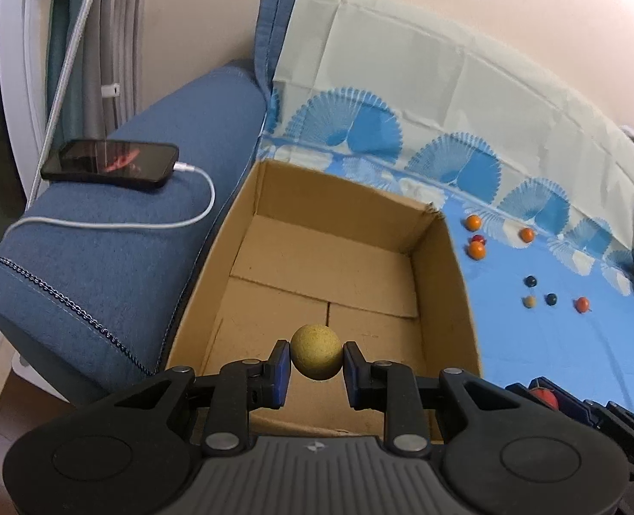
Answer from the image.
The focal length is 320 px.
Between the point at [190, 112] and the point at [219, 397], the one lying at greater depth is the point at [190, 112].
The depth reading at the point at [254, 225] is 0.471 metres.
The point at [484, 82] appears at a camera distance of 0.597 metres.
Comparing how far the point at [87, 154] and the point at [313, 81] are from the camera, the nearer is the point at [87, 154].
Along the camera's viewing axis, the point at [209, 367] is 0.312 metres out.
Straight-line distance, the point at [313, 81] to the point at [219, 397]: 0.693 metres.
